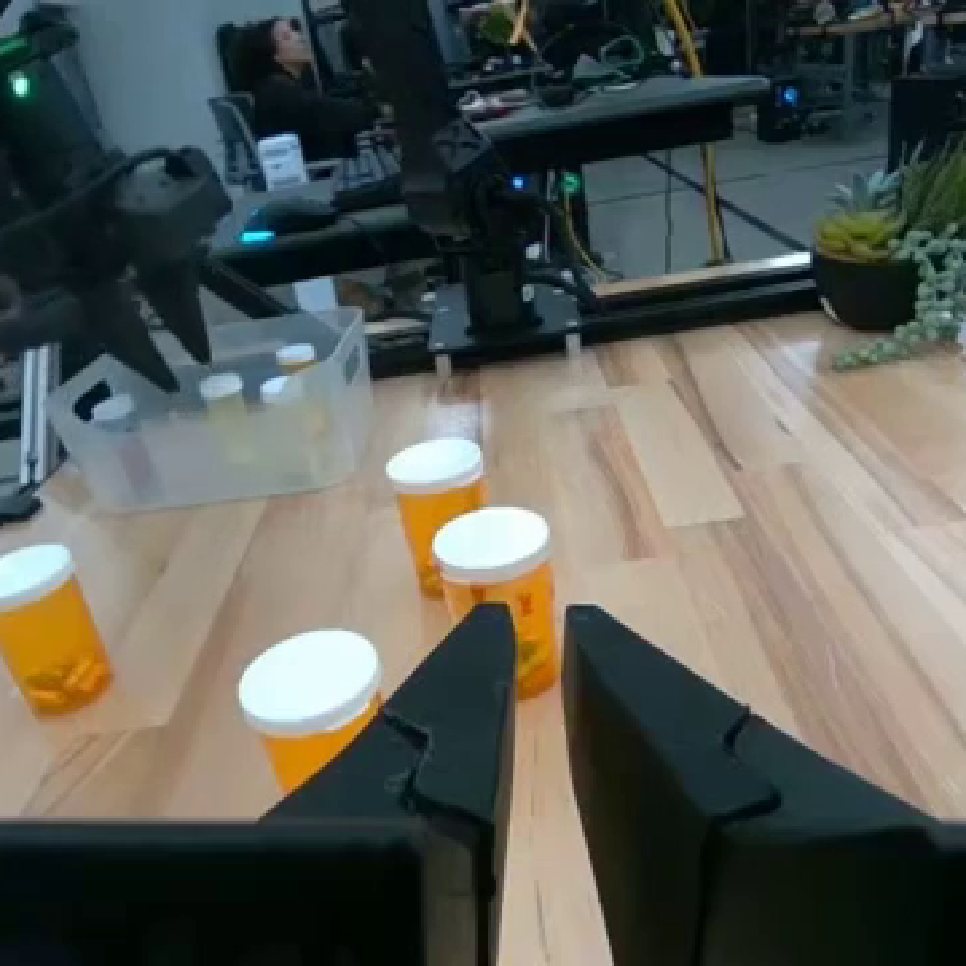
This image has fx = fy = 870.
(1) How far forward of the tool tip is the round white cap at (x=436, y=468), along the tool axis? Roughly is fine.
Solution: 286 millimeters along the approach axis.
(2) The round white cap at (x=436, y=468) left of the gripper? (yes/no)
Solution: yes
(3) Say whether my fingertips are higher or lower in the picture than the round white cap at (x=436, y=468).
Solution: The fingertips are lower in the picture.
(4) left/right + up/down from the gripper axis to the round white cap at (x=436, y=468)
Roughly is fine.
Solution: Move the gripper 25 millimeters left and 78 millimeters down.
